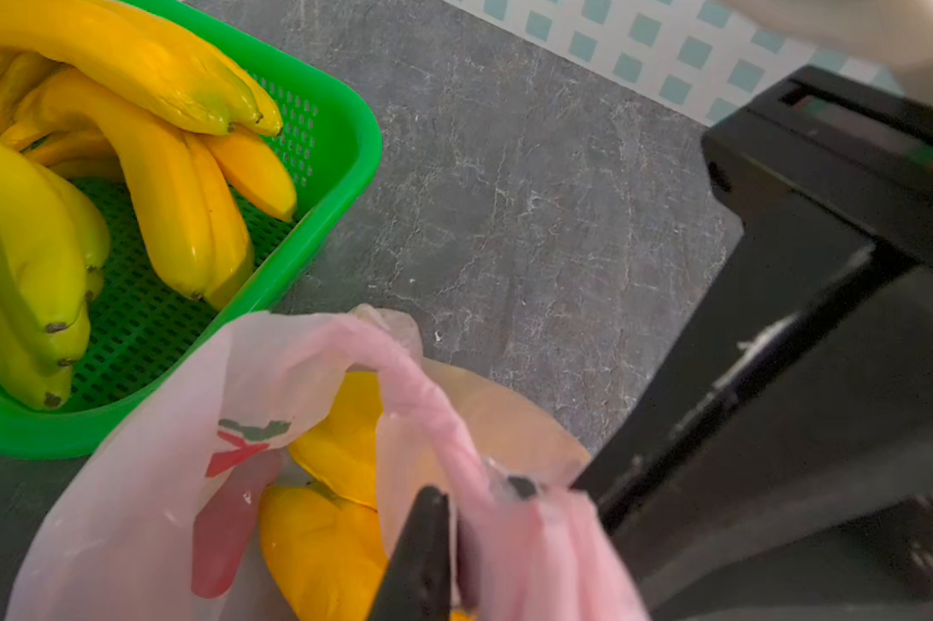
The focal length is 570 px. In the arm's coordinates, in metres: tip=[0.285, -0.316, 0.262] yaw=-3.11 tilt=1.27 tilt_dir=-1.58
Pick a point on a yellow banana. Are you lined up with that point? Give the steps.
Yellow banana: pixel (338, 562)
Going straight down, the gripper lands at: (473, 549)
Offset right in the picture ≈ -0.033 m
Offset up in the picture ≈ 0.049 m, ignoring height (the point only appears below the landing spot because of the viewpoint)
Picture right, in the arm's axes = (cos(yaw), sin(yaw)) = (cos(-3.11), sin(-3.11)) = (-1.000, -0.032)
Picture up, in the arm's axes = (-sin(yaw), cos(yaw)) = (0.032, -1.000)
Move = offset right × picture right + offset up × picture up = -0.033 × (-1.000, -0.032) + 0.049 × (0.032, -1.000) = (0.035, -0.048) m
Target = tip + move = (0.285, -0.316) + (0.035, -0.048) = (0.320, -0.364) m
Distance to move = √(0.035² + (-0.048)²) = 0.059 m
Lined up (within 0.02 m)? 0.059 ≥ 0.02, so no
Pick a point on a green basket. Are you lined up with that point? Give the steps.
Green basket: pixel (338, 190)
Going straight down, the gripper lands at: (473, 549)
Offset right in the picture ≈ -0.061 m
Offset up in the picture ≈ 0.222 m
Picture right, in the arm's axes = (cos(yaw), sin(yaw)) = (cos(-3.11), sin(-3.11)) = (-1.000, -0.032)
Picture up, in the arm's axes = (-sin(yaw), cos(yaw)) = (0.032, -1.000)
Move = offset right × picture right + offset up × picture up = -0.061 × (-1.000, -0.032) + 0.222 × (0.032, -1.000) = (0.068, -0.220) m
Target = tip + move = (0.285, -0.316) + (0.068, -0.220) = (0.353, -0.536) m
Distance to move = √(0.068² + (-0.220)²) = 0.230 m
Lined up (within 0.02 m)? 0.230 ≥ 0.02, so no
